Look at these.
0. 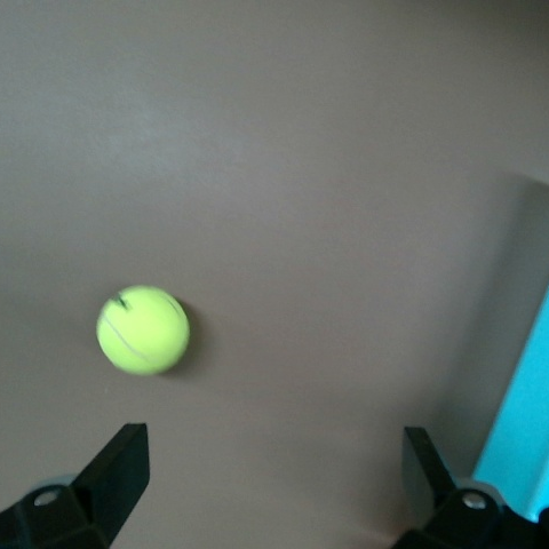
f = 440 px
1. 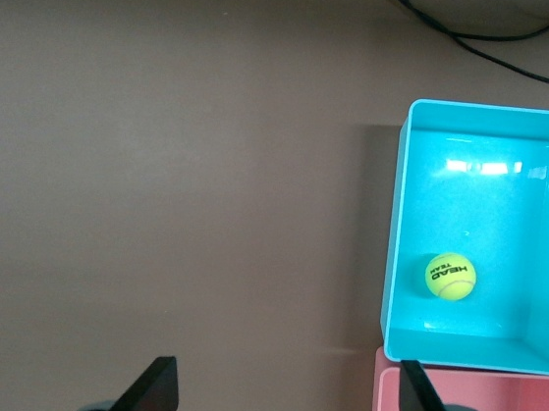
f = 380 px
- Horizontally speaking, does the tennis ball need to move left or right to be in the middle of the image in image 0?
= right
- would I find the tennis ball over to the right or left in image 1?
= right
